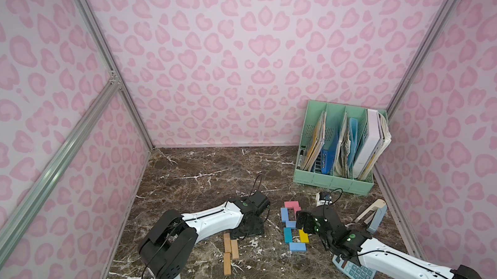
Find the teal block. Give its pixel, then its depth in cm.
(287, 231), 92.0 cm
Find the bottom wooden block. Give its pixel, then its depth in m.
(227, 261), 0.852 m
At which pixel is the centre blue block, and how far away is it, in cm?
(293, 246), 88.0 cm
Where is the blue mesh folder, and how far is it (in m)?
(327, 163), 1.144 m
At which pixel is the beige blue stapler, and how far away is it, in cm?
(374, 220), 92.3 cm
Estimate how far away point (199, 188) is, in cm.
107.3
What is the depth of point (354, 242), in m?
0.604
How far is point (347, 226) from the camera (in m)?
0.943
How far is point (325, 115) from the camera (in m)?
0.982
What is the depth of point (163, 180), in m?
1.098
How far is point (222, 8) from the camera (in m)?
0.806
